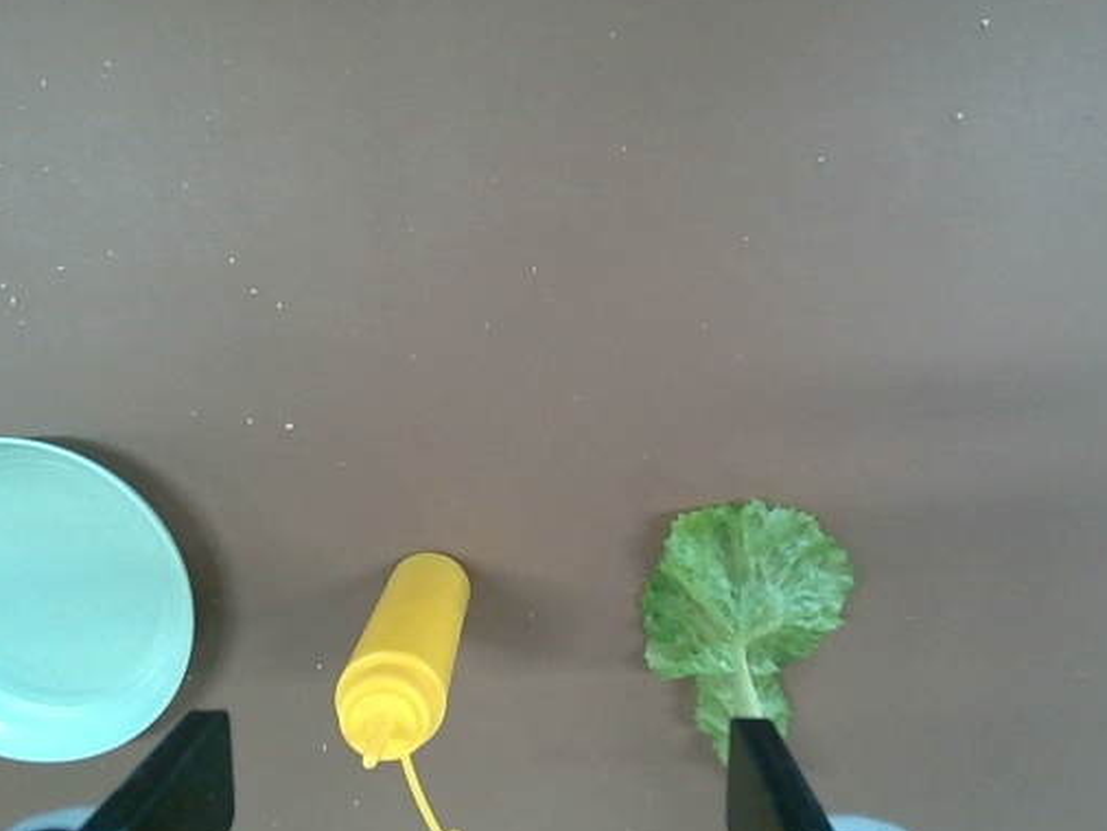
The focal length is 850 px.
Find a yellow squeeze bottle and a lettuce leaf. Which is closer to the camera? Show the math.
Yellow squeeze bottle: pixel (390, 696), depth ~ 34.7 cm
Lettuce leaf: pixel (749, 587), depth ~ 46.6 cm
Comparison: 34.7 < 46.6
Closer to the camera: yellow squeeze bottle
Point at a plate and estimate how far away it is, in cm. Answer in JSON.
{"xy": [25, 598], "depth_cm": 50.3}
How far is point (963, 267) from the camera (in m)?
0.450
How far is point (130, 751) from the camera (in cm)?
52.8
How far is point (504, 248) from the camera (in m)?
0.457
